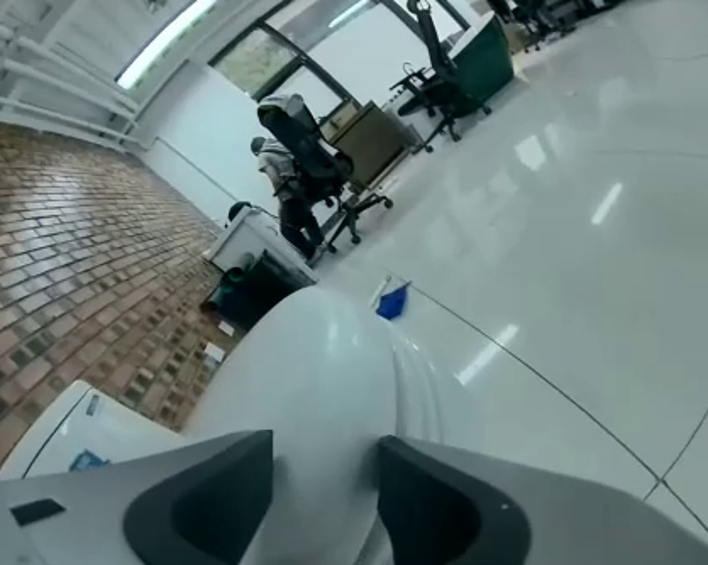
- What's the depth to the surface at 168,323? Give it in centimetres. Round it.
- 91 cm
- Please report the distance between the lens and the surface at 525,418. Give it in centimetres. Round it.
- 41 cm
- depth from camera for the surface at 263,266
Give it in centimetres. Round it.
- 133 cm
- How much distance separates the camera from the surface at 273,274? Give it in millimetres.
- 1362 mm
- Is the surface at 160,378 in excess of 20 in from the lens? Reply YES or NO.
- YES
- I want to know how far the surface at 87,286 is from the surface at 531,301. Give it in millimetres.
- 1430 mm
